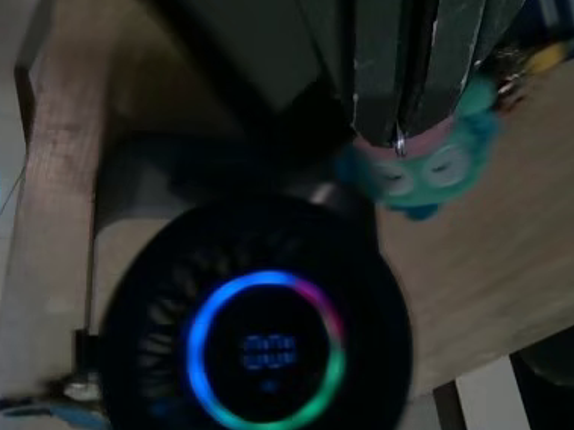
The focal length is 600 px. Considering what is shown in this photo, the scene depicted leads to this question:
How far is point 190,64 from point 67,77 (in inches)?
1.89

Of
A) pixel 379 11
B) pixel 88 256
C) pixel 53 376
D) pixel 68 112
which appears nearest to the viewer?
pixel 379 11

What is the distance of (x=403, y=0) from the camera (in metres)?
0.071

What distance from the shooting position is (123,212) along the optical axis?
0.308m

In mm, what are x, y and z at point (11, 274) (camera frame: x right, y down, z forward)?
(-170, 37, 387)

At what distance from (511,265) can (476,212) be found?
138mm

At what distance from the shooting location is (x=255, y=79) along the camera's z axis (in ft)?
0.826

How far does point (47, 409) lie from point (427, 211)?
20.35 inches

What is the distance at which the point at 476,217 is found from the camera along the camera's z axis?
1.352ft

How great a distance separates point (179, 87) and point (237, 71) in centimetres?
2.6

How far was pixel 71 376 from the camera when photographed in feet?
1.938

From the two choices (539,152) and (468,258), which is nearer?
(539,152)

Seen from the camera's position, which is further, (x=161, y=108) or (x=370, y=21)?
(x=161, y=108)

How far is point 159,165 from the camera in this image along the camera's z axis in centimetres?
28.7

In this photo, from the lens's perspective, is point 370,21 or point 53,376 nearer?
point 370,21

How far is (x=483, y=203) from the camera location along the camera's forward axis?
39.4cm

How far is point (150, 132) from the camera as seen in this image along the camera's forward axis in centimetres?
27.7

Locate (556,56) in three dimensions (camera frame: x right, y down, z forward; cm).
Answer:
(12.3, -7.2, 26.2)

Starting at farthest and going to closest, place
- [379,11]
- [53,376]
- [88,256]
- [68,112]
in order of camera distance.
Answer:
[53,376] > [88,256] > [68,112] > [379,11]

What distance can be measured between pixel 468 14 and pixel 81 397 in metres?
0.618

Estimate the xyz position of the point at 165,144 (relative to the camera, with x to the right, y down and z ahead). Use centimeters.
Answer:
(-5.5, -3.3, 28.2)

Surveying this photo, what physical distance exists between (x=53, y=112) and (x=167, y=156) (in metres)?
0.051

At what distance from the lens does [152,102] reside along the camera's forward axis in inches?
10.29
